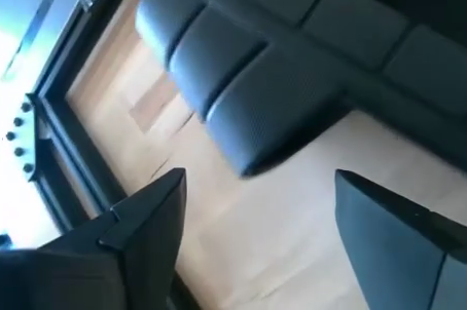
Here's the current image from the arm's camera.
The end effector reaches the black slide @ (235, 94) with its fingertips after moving 10 mm left, 27 mm up and 14 mm forward.
